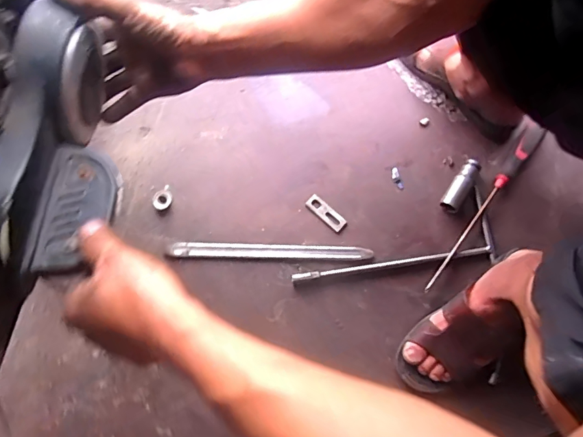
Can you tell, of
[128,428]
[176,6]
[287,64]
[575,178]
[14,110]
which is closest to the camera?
[14,110]

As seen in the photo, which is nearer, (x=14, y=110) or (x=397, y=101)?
(x=14, y=110)

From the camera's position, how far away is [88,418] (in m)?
0.585

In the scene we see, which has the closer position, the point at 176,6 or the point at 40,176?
the point at 40,176

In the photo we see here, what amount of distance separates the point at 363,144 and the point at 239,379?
0.490m

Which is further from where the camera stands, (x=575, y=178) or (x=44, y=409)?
(x=575, y=178)

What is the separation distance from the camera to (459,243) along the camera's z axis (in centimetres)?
62.5

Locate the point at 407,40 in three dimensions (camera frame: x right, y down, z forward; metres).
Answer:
(0.096, -0.148, 0.369)

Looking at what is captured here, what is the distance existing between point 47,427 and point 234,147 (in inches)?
17.83

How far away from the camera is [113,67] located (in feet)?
1.555

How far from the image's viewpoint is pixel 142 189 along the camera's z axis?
2.140ft

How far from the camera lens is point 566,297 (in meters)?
0.247

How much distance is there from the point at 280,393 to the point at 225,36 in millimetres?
303

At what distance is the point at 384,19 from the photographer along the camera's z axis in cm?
35.6

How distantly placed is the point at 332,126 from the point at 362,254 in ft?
0.659

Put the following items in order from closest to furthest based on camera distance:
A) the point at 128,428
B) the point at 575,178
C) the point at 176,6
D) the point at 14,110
the point at 14,110
the point at 128,428
the point at 575,178
the point at 176,6

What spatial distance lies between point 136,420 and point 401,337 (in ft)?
1.207

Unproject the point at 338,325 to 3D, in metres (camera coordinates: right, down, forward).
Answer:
(0.065, 0.147, 0.614)

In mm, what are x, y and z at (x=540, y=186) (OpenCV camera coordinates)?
(361, -46, 646)

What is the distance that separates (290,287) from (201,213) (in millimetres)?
167

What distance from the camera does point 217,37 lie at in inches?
15.43

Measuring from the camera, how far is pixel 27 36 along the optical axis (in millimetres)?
345

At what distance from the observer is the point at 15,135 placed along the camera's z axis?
0.341m
